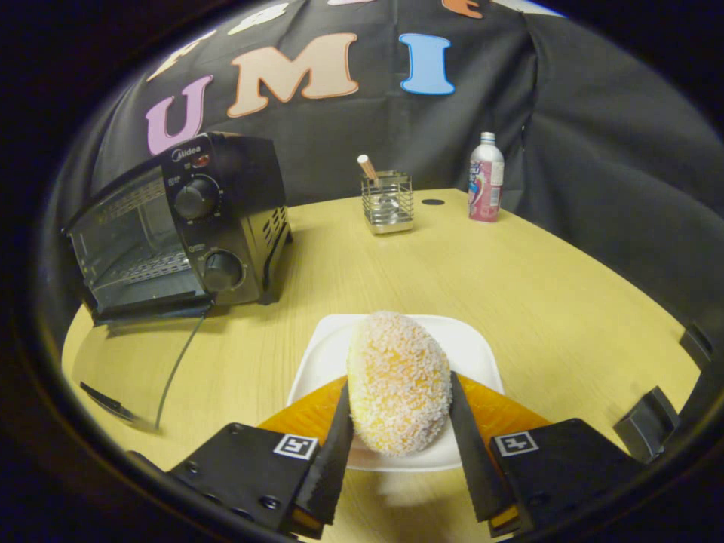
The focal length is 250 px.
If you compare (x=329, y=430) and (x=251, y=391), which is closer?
(x=329, y=430)

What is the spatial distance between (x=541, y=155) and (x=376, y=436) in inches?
35.54

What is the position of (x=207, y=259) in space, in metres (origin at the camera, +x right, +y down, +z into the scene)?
(-0.152, -0.014, 0.205)

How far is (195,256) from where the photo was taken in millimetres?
202

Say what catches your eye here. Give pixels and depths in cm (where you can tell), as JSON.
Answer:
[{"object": "pink-labelled bottle", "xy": [485, 181], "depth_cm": 36.5}, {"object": "round tabletop", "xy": [559, 302], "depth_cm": 21.1}, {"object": "white square plate", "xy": [472, 343], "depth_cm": 17.2}, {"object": "sugar-crusted oval bread roll", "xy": [398, 377], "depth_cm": 10.5}, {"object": "black toaster oven", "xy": [182, 226]}, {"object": "wire holder", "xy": [387, 201]}]

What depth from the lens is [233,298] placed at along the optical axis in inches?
9.22

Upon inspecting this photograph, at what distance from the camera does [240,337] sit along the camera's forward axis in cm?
21.9

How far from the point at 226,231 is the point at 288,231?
0.205 m

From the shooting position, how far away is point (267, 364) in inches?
7.53

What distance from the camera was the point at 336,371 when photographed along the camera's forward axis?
170 millimetres

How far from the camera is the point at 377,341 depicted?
122 mm

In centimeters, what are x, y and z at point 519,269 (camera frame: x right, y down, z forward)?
(20.3, -0.5, 27.6)

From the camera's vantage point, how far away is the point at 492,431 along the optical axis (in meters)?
0.066

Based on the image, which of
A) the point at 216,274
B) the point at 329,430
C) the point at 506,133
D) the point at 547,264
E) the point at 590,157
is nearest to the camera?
the point at 329,430

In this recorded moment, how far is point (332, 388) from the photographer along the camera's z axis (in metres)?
0.122

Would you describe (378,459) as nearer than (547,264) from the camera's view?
Yes

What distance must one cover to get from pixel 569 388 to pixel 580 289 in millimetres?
173

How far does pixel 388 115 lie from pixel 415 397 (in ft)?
2.339
